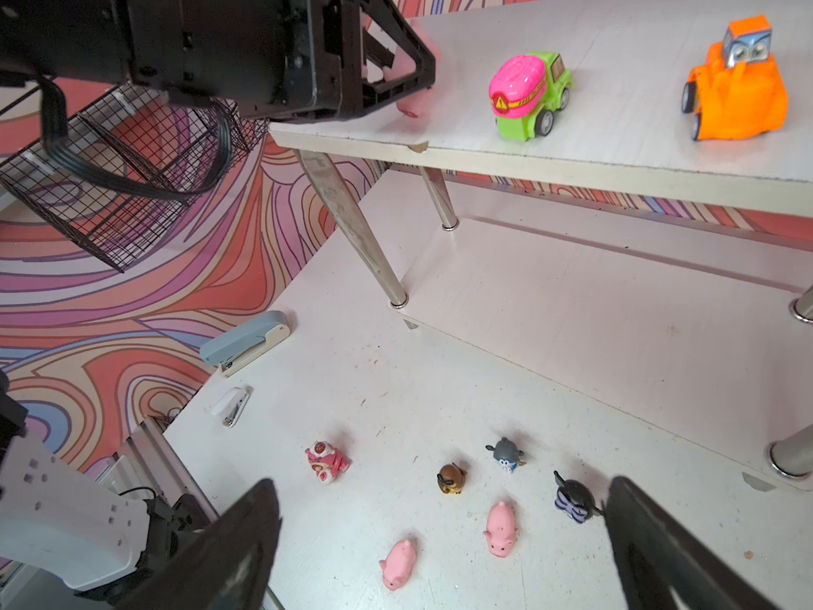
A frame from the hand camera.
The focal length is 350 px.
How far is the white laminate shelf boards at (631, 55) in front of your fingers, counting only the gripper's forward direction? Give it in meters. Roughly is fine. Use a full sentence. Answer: The forward distance from the fingertips along the tool axis to the white laminate shelf boards at (631, 55) is 0.21 meters.
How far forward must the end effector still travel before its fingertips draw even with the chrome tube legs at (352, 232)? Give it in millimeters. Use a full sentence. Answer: The chrome tube legs at (352, 232) lies ahead of the gripper tips, along the gripper axis, by 355 millimeters.
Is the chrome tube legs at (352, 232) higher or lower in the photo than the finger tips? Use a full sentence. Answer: In the photo, the chrome tube legs at (352, 232) appears higher than the finger tips.
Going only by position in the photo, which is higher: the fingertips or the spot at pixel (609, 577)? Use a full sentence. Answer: In the photo, the fingertips appear higher than the spot at pixel (609, 577).
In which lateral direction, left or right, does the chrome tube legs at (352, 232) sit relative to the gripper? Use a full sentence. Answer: To bring the tool in line with the chrome tube legs at (352, 232), nudge it left.
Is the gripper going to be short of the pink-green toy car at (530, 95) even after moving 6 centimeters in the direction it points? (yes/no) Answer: yes
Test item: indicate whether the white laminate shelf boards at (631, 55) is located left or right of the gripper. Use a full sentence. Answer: Compared with the jaws, the white laminate shelf boards at (631, 55) is off to the right.
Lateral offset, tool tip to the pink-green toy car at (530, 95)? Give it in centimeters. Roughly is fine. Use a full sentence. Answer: The left/right displacement of the pink-green toy car at (530, 95) relative to the tool tip is 5 centimeters to the right.
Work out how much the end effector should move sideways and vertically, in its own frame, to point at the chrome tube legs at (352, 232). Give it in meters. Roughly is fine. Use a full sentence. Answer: Move the gripper 0.11 meters to the left and 0.04 meters down.
